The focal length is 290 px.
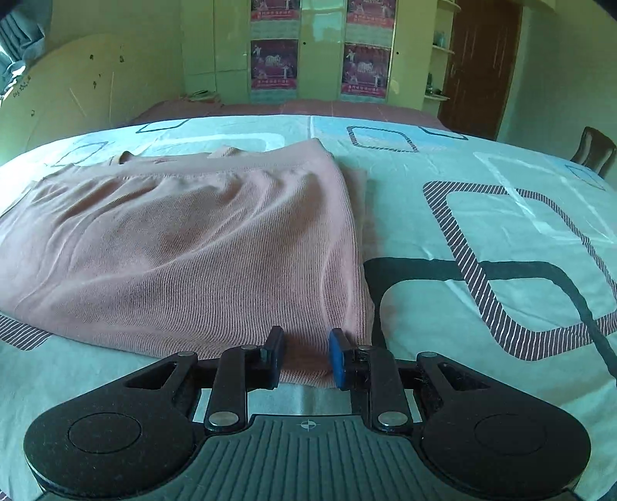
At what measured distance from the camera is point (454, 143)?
1.520ft

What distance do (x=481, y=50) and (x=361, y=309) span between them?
3.38 metres

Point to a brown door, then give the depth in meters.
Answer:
(478, 66), 2.081 meters

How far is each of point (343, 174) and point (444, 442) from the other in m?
0.28

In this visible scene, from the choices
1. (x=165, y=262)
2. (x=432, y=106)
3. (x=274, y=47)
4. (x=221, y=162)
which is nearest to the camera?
(x=165, y=262)

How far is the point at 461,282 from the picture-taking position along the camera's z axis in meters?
0.21

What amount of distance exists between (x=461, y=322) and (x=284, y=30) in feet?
8.19

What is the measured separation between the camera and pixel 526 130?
2.16m

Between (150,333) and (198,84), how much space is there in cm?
263.9

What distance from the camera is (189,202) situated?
0.24 m

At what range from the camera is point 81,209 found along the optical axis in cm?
22.8

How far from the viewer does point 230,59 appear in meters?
1.90

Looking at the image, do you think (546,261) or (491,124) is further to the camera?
(491,124)

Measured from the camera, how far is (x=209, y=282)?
179mm

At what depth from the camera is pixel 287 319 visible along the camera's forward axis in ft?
0.54

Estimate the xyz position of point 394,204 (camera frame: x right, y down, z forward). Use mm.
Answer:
(88, -63, 282)

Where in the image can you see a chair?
(594, 150)

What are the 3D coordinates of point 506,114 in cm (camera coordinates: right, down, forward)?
(225.7, -173.6, 237.6)

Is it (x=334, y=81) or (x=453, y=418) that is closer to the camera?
(x=453, y=418)
